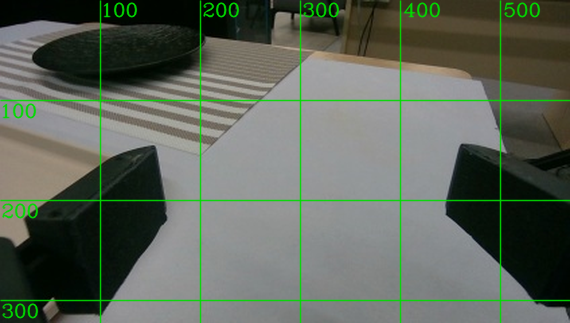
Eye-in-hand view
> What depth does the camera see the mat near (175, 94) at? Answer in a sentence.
The z-distance from the camera to the mat near (175, 94) is 31.7 cm.
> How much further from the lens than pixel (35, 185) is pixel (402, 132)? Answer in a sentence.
The front-to-back separation from pixel (35, 185) back to pixel (402, 132) is 6.3 cm.
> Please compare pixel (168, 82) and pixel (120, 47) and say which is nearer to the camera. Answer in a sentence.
Of pixel (168, 82) and pixel (120, 47), the lower depth value goes to pixel (168, 82).
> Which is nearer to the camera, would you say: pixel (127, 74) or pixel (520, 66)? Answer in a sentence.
Of pixel (127, 74) and pixel (520, 66), the lower depth value goes to pixel (127, 74).
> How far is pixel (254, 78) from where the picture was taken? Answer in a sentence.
The distance between the lens and pixel (254, 78) is 35.6 cm.
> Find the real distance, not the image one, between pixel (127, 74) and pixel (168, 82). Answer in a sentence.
The actual distance between pixel (127, 74) and pixel (168, 82) is close to 6.5 cm.
